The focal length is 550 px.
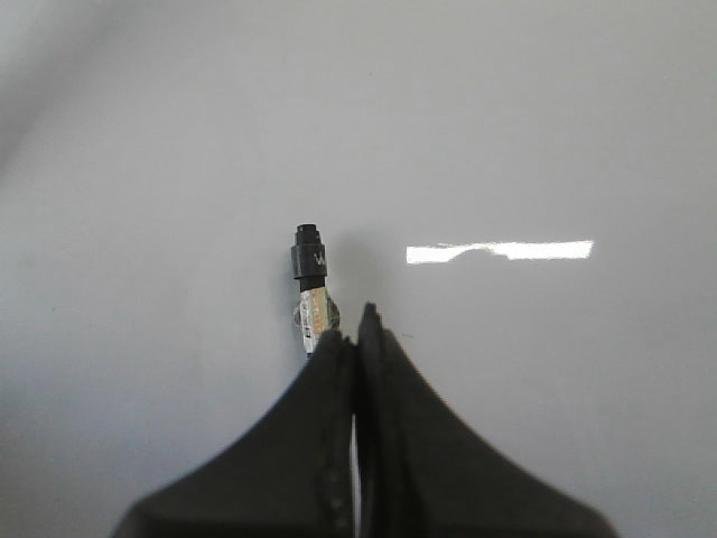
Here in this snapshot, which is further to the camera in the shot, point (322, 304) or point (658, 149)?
point (658, 149)

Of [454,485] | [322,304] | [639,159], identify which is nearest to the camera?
[454,485]

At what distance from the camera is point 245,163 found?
38.0 cm

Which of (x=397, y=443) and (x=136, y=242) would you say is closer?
(x=397, y=443)

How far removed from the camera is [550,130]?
376 millimetres

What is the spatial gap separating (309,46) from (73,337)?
0.255 metres

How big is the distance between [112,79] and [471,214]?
0.267 metres

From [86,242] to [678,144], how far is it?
40.4 centimetres

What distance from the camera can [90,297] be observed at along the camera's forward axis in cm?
37.1

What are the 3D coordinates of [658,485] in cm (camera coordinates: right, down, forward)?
(18.8, 15.2, 34.9)

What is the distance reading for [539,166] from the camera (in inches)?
14.69

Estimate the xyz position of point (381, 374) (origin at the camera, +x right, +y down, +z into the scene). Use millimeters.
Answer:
(4, 24, 100)

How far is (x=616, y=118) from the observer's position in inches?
14.76

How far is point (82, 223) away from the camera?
1.238 feet

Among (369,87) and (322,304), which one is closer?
(322,304)

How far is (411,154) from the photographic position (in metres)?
0.377

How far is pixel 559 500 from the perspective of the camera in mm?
63

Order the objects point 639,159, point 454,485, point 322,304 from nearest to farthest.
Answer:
1. point 454,485
2. point 322,304
3. point 639,159

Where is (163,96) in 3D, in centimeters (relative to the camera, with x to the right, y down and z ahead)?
(-13.8, -10.3, 38.7)

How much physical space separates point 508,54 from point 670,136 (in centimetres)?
12.2

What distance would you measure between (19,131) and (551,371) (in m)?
0.396

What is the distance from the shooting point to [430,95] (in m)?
0.381

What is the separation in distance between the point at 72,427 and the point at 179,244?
13.6 cm
